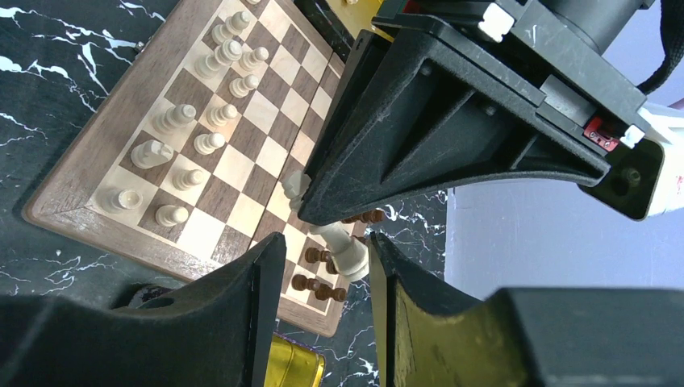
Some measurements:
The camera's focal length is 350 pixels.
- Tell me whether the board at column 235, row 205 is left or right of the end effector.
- left
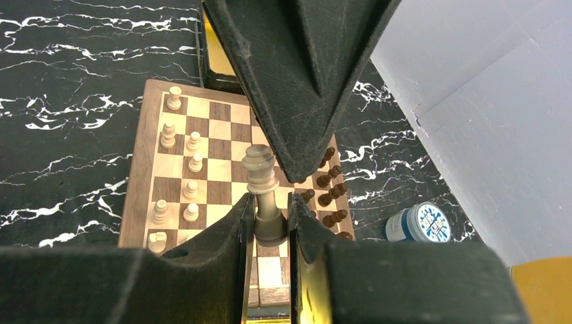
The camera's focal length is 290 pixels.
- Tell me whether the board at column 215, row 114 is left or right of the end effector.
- left
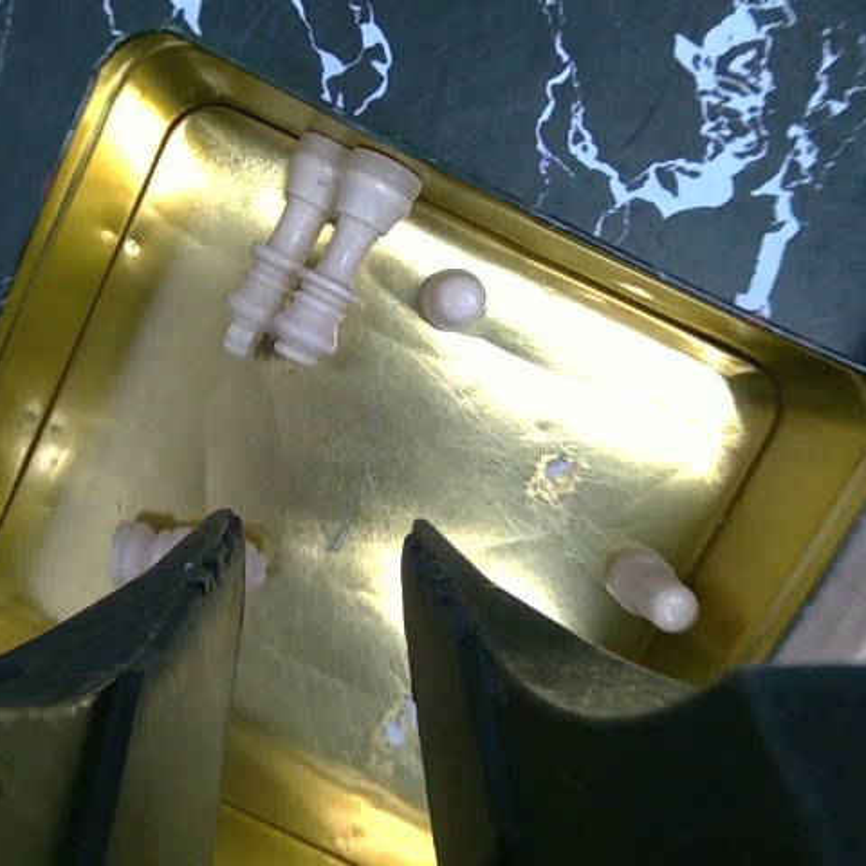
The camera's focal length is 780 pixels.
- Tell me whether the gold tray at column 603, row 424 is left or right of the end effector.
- right
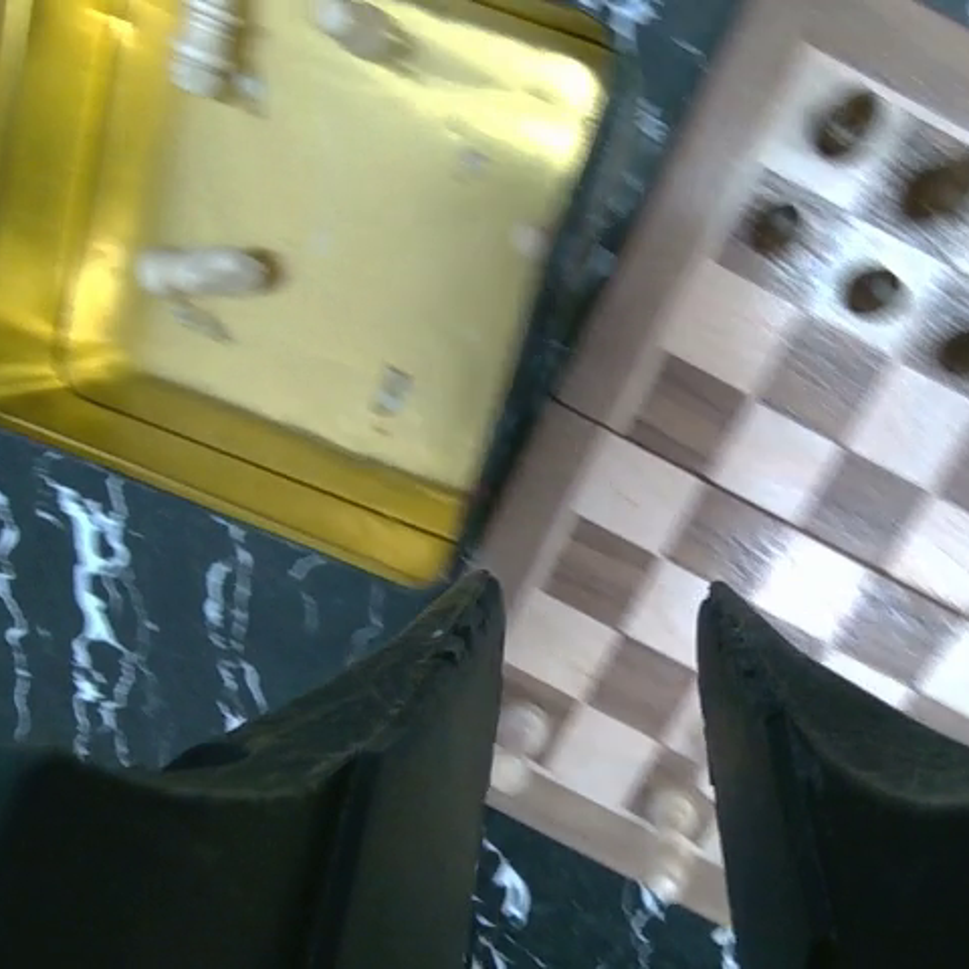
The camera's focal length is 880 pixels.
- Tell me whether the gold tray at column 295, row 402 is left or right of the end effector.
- left
